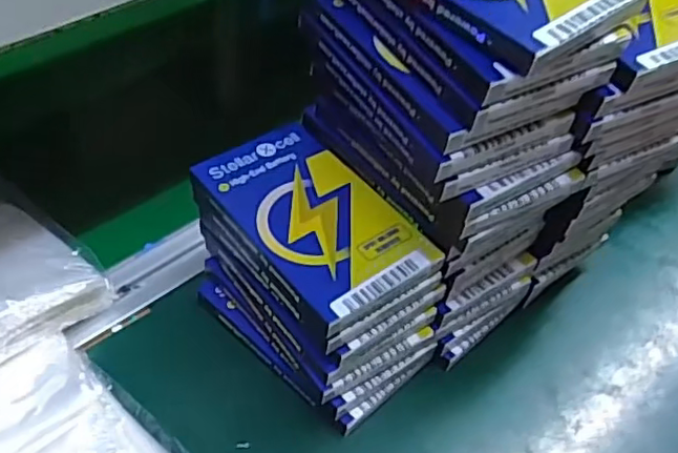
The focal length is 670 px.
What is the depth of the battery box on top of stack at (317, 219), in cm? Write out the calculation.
Endpoints: (228, 150), (383, 305)
True size ≈ 12.2 cm
Size in pixels = √((383 - 228)² + (305 - 150)²) = 219 px
Distance from the camera = focal length × true size / size in pixels = 670 × 12.2 / 219 = 37.3 cm
